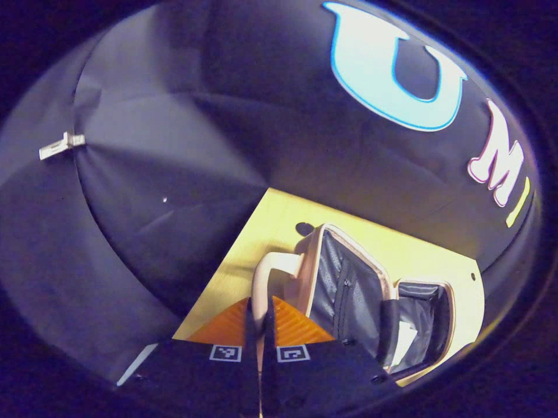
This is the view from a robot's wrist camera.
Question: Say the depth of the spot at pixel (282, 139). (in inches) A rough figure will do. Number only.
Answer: 14

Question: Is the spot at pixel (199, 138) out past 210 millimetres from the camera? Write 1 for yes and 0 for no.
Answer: 1

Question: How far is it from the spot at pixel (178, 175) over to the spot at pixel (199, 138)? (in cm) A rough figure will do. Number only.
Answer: 11

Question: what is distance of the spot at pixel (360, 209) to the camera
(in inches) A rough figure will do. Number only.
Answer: 19

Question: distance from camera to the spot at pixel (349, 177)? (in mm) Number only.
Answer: 413

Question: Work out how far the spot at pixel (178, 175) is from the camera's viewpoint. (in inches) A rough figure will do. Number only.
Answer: 15

